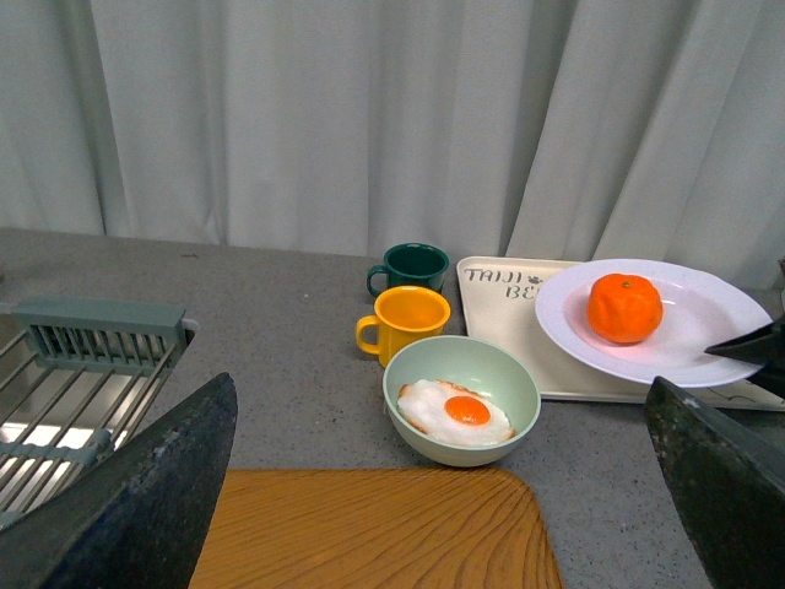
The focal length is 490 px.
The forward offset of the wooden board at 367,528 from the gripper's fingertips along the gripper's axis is 5.7 in.
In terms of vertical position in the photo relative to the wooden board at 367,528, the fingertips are further up.
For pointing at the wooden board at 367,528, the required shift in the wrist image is down.
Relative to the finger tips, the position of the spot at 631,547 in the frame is lower.
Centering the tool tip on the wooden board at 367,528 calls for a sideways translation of 1.1 in to the left.
